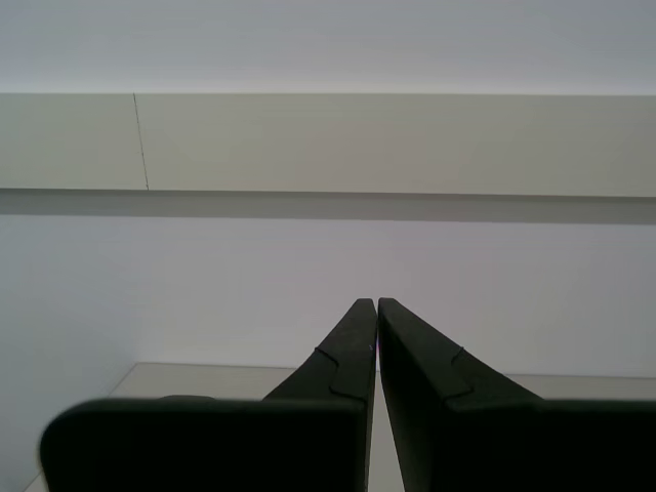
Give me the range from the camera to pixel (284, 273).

0.508 metres

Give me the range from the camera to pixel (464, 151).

0.432 metres

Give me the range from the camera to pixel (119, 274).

0.511 metres

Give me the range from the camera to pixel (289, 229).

0.491 metres

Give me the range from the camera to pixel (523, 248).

0.492 metres

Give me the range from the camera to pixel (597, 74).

0.425 metres

